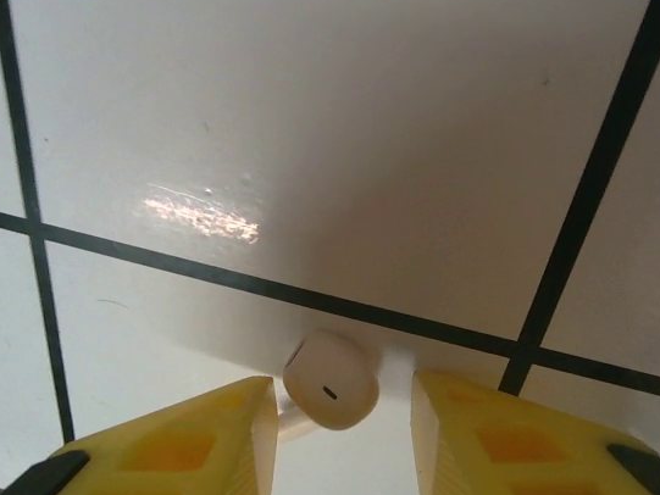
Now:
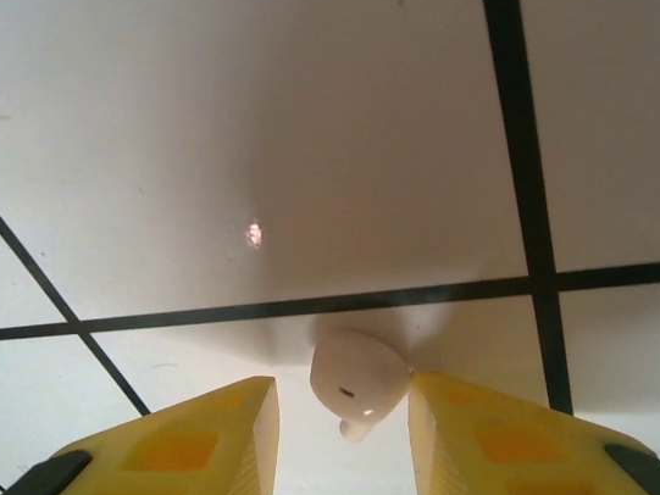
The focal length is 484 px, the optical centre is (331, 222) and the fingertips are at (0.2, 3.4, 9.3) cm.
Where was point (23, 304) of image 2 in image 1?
out of view
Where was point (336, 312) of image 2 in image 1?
[325, 312]
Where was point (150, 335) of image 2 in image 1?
[116, 267]
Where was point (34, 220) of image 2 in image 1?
[60, 102]
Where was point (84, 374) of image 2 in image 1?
[6, 281]
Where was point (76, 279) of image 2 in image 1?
[67, 179]
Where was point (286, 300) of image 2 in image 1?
[285, 284]
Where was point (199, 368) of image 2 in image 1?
[152, 319]
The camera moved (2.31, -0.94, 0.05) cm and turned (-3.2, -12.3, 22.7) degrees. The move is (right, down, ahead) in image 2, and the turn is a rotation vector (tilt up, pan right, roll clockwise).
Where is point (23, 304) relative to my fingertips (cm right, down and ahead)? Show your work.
Match in image 1: out of view, so can't triangulate
Depth by eye ≈ 11.1 cm
Right of the camera = (x − centre x) × depth / focal length = (23 − 331) × 11.1 / 484 = -7.1 cm
Down from the camera = (y − centre y) × depth / focal length = (304 − 222) × 11.1 / 484 = 1.9 cm
From the fingertips = (right, down, depth) − fingertips = (-7.1, 1.9, 11.1) − (0.2, 3.4, 9.3) = (-7.3, -1.5, 1.8) cm
Between the fingers? no
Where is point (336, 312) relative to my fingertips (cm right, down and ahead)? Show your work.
Match in image 1: (325, 312)
Lens distortion: small
Corrected for the turn = (325, 312) rotated by (3.2, 12.3, -22.7) degrees = (458, 262)
Parallax in x = 458 − 336 = 122 px
Pixels from centre = 458 − 331 = 127 px
Depth = (focal length × move right − pixels from centre × move ahead) / parallax = (484 × 2.31 − 127 × 0.05) / 122 = (1118.04 − 6.35) / 122 = 1111.69 / 122 = 9.1 cm
Right of the camera = (x − centre x) × depth / focal length = (336 − 331) × 9.1 / 484 = 0.1 cm
Down from the camera = (y − centre y) × depth / focal length = (312 − 222) × 9.1 / 484 = 1.7 cm
From the fingertips = (right, down, depth) − fingertips = (0.1, 1.7, 9.1) − (0.2, 3.4, 9.3) = (-0.1, -1.7, -0.2) cm
Between the fingers? maybe
